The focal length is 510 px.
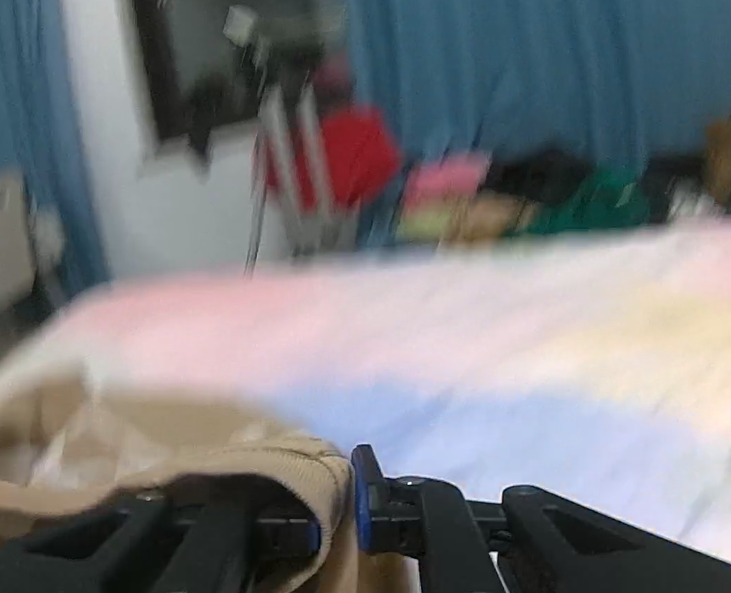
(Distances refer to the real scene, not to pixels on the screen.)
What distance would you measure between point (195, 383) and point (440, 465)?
10.22 inches

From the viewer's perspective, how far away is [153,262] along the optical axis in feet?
5.927

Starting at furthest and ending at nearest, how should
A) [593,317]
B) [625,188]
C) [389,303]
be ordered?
[625,188], [389,303], [593,317]

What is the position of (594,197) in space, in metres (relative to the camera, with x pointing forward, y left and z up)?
(1.183, -0.566, 0.251)

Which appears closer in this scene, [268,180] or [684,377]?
[684,377]

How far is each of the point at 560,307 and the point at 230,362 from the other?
0.327 meters

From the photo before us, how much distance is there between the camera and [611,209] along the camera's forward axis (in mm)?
1124

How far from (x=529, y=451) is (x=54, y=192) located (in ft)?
6.263

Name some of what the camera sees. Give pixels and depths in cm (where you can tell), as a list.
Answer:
- sheet [530, 361]: 40.5 cm
- tan garment [40, 473]

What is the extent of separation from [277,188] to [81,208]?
913 mm

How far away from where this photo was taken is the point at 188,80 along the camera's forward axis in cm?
171.6

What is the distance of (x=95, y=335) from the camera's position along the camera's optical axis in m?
0.585

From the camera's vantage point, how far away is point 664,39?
1363 mm

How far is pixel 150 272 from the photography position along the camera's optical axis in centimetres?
181.4

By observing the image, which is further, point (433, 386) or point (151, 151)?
point (151, 151)

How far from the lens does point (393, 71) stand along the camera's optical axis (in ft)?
4.878

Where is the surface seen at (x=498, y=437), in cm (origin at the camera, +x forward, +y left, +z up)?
(32.2, -8.7, -9.0)

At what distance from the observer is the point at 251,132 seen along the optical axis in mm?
1675
